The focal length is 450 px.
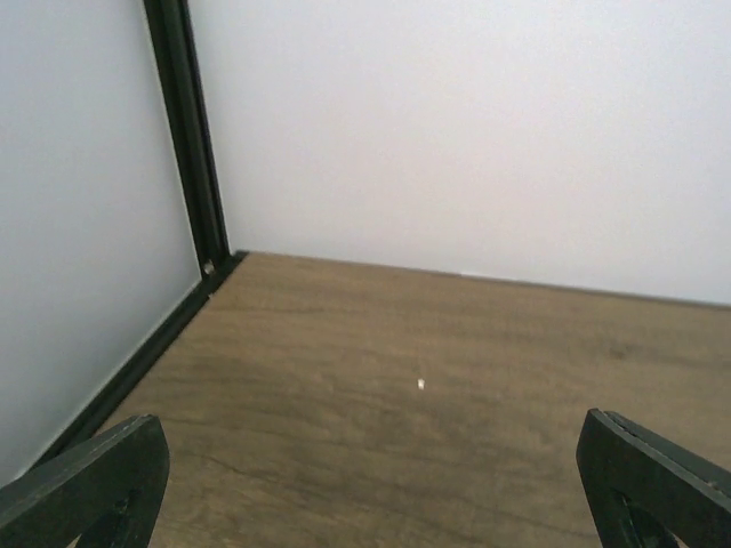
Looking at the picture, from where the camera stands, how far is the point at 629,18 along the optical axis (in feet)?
1.149

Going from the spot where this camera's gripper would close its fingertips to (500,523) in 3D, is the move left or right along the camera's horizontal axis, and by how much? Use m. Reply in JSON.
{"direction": "right", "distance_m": 0.075}

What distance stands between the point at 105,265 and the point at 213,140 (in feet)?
0.583

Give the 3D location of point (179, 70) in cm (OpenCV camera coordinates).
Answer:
(-17.7, -19.3, 41.2)

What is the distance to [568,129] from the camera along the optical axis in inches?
15.88

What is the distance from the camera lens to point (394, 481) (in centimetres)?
27.9

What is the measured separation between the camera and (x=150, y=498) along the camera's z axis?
0.089m

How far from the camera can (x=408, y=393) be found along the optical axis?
1.121ft

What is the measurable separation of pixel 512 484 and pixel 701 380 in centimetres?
20.3

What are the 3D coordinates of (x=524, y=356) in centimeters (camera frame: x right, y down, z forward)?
(13.1, 6.7, 37.9)

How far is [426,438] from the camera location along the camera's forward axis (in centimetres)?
30.7

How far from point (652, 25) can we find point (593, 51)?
0.044 metres

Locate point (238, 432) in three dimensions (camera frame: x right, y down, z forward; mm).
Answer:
(-91, 107, 308)

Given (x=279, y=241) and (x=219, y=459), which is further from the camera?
(x=279, y=241)

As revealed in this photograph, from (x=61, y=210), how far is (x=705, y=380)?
51.9 centimetres

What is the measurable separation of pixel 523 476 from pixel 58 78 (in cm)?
41.6

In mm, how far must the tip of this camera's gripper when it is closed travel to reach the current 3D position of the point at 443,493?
208

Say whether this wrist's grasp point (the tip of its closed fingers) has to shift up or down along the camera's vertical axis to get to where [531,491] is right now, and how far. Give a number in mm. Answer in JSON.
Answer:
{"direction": "down", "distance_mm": 98}

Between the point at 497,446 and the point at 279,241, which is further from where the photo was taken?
the point at 279,241

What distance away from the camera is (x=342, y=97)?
0.426m

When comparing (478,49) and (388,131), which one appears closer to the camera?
(478,49)

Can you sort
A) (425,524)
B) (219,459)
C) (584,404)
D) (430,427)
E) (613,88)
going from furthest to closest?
(613,88) > (584,404) > (430,427) > (219,459) > (425,524)

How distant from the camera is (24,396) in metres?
0.315

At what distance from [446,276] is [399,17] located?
0.251 m

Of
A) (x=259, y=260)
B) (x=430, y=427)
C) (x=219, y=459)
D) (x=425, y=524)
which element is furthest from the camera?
(x=259, y=260)

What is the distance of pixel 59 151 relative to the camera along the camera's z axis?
31.9 cm

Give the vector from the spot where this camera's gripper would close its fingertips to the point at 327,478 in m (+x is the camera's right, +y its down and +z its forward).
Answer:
(-0.028, 0.091, 0.184)
